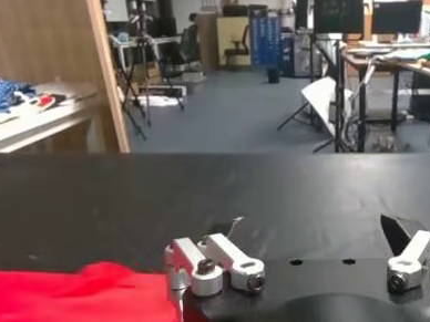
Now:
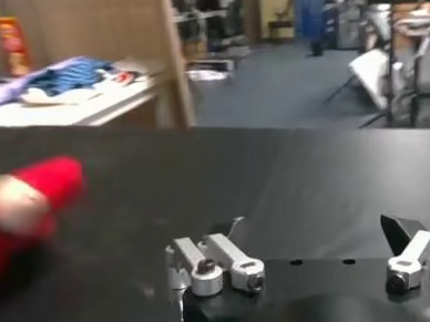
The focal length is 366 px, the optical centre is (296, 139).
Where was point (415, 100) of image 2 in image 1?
[361, 126]
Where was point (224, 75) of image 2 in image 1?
[177, 101]
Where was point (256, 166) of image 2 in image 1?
[161, 194]
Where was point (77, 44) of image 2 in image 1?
[0, 66]
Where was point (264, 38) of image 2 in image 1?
[221, 65]
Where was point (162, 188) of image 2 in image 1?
[48, 221]
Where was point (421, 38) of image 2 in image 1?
[367, 66]
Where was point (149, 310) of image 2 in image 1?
out of view
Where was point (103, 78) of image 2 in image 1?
[21, 101]
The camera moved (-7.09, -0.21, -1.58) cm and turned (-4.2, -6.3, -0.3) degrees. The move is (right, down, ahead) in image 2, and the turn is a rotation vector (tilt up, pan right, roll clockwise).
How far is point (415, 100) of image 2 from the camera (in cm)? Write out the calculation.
Same point in image 1: (361, 126)
Lens distortion: small
With the camera's turn undone = (361, 126) rotated by (4.2, 6.3, 0.3) degrees = (404, 99)
Parallax in x = 404 - 415 = -11 px
Pixels from centre = 404 - 296 = 108 px
Depth = (focal length * move right - pixels from centre * move ahead) / parallax = (366 * (-7.09) - 108 * (-1.58)) / (-11) = (-2594.94 - (-170.64)) / (-11) = -2424.3 / (-11) = 220.4 cm
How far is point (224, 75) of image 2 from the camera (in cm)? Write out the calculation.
Same point in image 1: (177, 101)
Lens distortion: small
With the camera's turn undone = (177, 101) rotated by (4.2, 6.3, 0.3) degrees = (219, 75)
Parallax in x = 219 - 224 = -5 px, too small to triangulate
Estimated depth ≈ 479.6 cm
